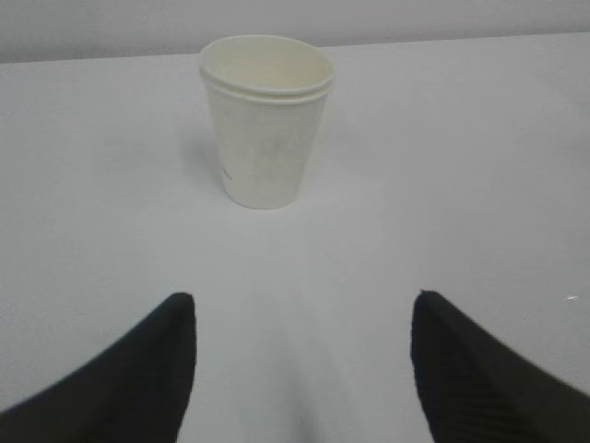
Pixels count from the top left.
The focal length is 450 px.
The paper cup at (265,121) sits 243 millimeters from the camera.
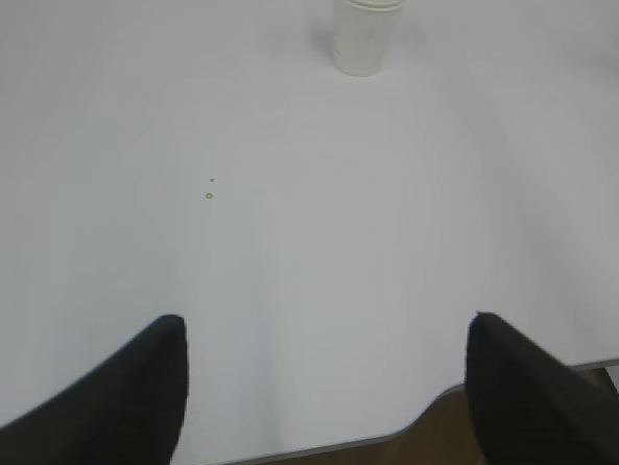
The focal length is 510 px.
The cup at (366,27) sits 492 millimeters from the camera.
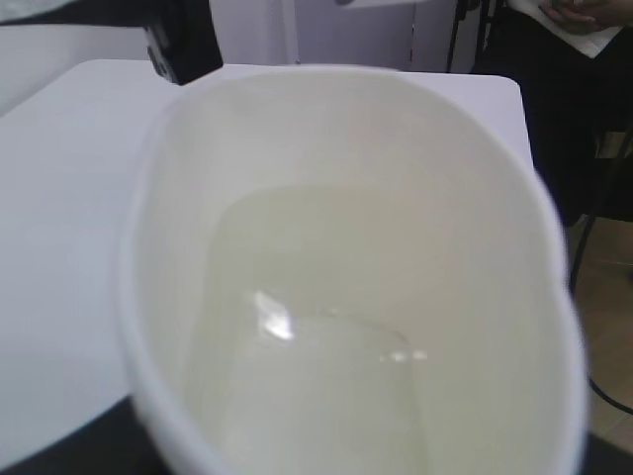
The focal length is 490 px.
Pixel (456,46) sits 1467 millimeters from the camera.
